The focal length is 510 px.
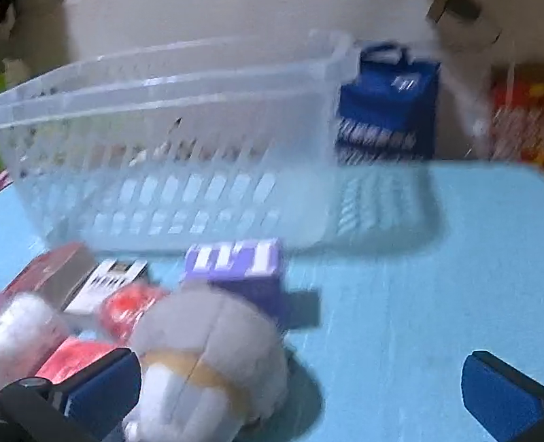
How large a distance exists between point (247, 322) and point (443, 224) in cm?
20.9

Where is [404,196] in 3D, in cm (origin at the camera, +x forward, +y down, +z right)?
(40.4, -2.0, 10.8)

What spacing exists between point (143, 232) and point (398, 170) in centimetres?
23.3

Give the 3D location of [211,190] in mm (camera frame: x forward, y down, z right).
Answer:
(327, -20, -39)

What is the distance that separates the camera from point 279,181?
318 millimetres

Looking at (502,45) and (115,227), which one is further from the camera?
(502,45)

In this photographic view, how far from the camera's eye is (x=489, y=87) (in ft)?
3.223

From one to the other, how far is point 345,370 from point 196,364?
88mm

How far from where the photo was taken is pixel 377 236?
35.3 centimetres

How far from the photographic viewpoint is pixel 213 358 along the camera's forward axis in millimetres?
189

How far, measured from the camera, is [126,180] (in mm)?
334

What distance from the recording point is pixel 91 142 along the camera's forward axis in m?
0.318

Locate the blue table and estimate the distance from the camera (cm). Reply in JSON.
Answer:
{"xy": [445, 296], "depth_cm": 28.5}

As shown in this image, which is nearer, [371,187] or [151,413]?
[151,413]

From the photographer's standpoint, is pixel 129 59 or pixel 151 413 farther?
pixel 129 59

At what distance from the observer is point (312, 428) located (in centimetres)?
21.2

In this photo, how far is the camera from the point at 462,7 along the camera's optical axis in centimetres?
89.9

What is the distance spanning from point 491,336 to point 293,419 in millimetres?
115
